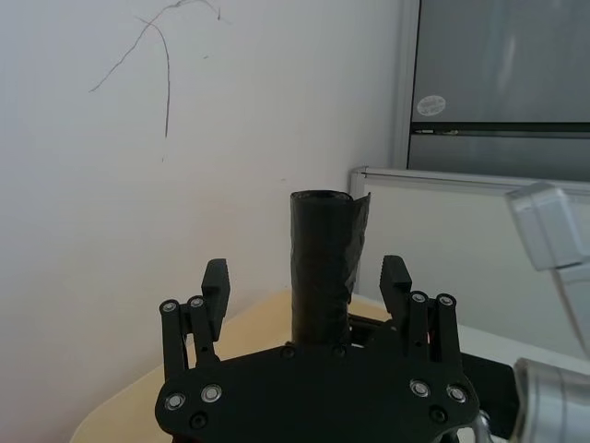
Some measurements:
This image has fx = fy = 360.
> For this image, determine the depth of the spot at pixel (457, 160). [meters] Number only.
0.997
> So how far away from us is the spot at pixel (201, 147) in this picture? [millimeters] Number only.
417
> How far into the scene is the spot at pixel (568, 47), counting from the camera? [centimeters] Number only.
82.2
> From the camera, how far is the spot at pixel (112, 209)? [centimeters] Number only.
34.5
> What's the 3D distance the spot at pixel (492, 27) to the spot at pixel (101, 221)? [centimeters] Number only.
98.4
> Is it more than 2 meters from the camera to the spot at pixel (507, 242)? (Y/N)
N
